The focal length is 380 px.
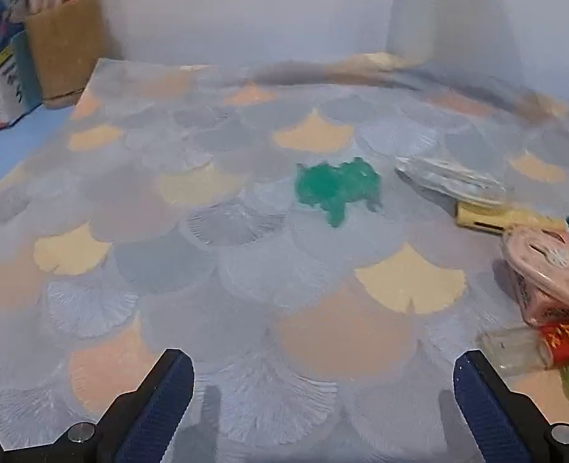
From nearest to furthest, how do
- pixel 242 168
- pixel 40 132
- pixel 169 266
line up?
1. pixel 169 266
2. pixel 242 168
3. pixel 40 132

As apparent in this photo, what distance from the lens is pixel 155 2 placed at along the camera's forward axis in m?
0.380

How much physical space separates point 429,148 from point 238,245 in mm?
156

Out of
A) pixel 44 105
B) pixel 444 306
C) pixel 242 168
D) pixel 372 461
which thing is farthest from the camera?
pixel 44 105

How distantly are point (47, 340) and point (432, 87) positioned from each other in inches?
13.50

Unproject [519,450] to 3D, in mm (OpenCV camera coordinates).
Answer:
(49, 46, 60)

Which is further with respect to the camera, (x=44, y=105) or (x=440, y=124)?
(x=44, y=105)

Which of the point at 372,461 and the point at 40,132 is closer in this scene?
the point at 372,461

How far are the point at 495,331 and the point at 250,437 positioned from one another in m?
0.116

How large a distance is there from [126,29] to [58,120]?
151 millimetres

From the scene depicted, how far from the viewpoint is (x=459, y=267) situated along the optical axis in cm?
18.3

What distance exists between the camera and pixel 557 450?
55 mm

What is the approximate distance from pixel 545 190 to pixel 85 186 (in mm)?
334

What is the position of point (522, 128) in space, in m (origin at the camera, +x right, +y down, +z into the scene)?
(0.220, -0.100, 0.300)

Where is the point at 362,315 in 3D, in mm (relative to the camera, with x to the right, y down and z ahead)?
(34, 37, 163)

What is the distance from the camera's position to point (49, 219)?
0.216 meters

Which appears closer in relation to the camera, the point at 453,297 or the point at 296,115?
the point at 453,297

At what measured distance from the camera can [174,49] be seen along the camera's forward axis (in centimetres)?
41.8

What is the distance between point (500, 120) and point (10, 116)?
1.679 feet

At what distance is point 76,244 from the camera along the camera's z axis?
0.198m

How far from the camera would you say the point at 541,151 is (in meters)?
0.283

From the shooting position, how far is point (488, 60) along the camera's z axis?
1.228 feet

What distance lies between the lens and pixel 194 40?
1.343 feet
